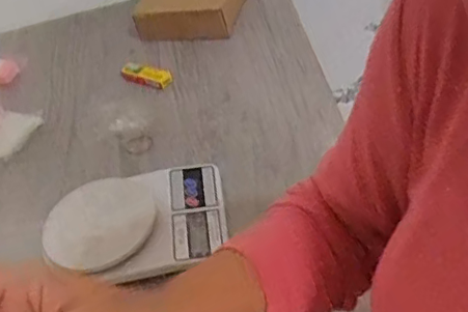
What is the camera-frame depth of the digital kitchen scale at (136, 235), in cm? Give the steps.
Edge pixels: (42, 242), (225, 213)
Real size across the view ≈ 22.2 cm
Size in pixels = √((225 - 42)² + (242 - 213)²) = 185 px
Focal length ≈ 610 px
Depth = focal length · real size / size in pixels = 610 · 22.2 / 185 = 73.2 cm
